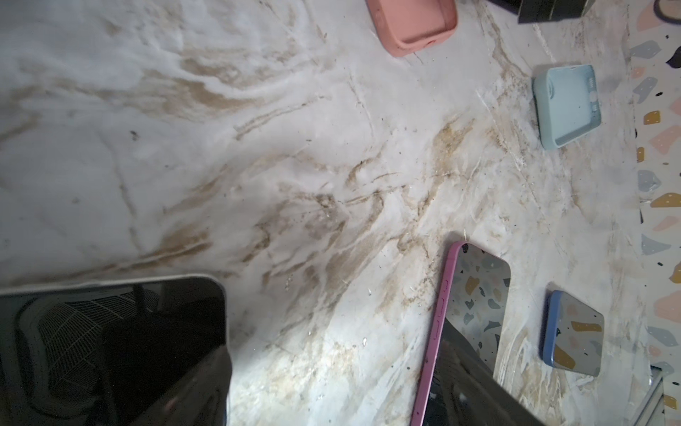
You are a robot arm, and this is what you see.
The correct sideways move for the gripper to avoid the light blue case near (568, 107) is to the left.
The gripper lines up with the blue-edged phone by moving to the right.
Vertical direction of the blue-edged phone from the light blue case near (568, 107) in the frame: down
